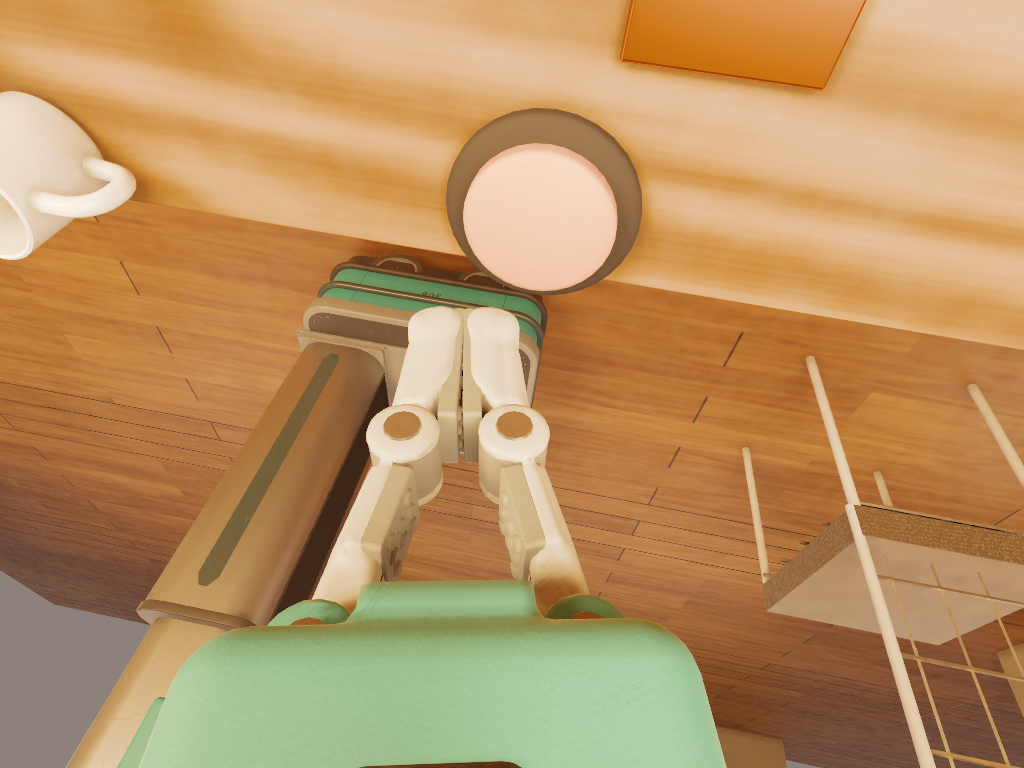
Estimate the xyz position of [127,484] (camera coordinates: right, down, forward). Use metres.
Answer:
(-1.994, 0.521, 2.739)

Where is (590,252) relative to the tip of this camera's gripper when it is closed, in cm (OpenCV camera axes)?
(5.4, -6.6, 16.7)

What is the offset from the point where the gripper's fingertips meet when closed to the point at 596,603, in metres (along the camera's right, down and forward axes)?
(0.022, 0.035, -0.048)

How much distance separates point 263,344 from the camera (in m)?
1.742

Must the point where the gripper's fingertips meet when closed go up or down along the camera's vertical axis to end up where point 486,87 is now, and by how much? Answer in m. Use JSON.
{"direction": "up", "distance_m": 0.139}

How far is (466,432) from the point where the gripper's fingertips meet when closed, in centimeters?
2.3

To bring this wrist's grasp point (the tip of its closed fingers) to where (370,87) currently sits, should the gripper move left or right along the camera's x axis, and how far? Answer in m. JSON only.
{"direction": "left", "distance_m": 0.060}

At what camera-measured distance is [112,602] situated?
460.9 centimetres

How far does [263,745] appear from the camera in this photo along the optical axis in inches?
1.91

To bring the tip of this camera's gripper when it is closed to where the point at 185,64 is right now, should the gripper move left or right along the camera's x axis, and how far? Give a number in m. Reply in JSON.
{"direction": "left", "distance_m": 0.158}

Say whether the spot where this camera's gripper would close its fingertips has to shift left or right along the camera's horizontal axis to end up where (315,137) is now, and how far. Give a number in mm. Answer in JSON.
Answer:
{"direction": "left", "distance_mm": 97}

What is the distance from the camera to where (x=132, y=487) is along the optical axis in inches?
108.52

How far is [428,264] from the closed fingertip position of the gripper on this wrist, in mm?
1328

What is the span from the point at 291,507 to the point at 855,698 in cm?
379.3

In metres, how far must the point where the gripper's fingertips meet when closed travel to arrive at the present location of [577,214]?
0.179

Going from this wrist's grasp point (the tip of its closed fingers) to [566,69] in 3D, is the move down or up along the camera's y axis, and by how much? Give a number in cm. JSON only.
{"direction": "up", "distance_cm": 14.1}

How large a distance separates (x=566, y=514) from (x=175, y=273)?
1.641m

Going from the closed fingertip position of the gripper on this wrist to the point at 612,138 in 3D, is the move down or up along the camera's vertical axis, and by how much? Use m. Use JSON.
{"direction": "up", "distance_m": 0.117}

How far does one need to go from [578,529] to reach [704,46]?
7.269 feet

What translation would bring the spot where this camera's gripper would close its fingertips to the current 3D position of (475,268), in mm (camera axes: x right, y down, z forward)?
(-84, -296, 1258)
